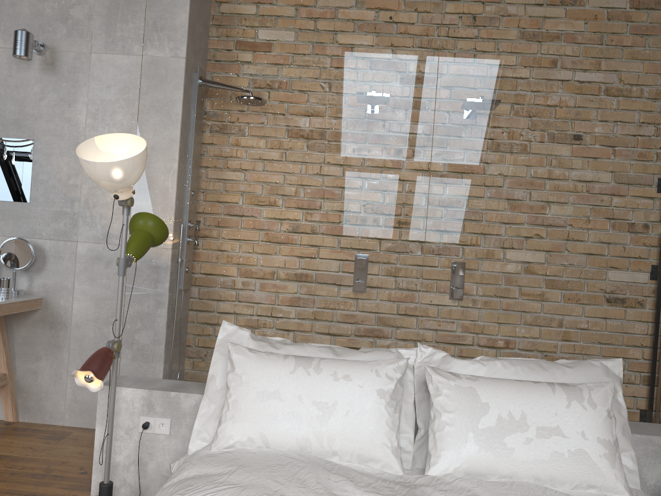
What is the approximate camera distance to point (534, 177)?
8.64ft

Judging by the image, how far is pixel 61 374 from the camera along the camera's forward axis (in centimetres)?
342

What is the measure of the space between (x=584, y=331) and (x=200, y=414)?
5.70ft

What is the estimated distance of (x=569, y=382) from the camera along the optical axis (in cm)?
230

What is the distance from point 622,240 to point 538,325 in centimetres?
54

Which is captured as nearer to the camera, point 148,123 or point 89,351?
point 148,123

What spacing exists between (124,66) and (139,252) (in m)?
1.50

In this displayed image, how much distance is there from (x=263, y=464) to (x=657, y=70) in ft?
7.87

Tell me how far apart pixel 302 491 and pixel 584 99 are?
6.83 ft

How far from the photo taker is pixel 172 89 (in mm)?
2737

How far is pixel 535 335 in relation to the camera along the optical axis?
263cm

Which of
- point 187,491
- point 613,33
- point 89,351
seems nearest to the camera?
point 187,491

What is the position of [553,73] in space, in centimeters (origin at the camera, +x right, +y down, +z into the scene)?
(102, -80, 263)

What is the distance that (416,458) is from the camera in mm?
2222

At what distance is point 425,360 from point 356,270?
0.53m

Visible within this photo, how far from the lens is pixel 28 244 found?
3328mm

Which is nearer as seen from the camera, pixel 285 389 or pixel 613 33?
pixel 285 389

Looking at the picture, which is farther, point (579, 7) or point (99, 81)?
point (99, 81)

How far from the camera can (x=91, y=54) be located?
134 inches

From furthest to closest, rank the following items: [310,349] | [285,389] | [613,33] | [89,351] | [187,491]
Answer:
[89,351] > [613,33] > [310,349] > [285,389] > [187,491]

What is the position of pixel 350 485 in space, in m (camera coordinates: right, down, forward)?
(0.06, 0.76, 1.84)

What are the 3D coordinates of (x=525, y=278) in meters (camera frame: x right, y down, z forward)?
(0.90, 0.14, 2.64)

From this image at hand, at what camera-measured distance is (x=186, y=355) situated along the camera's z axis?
8.96 ft
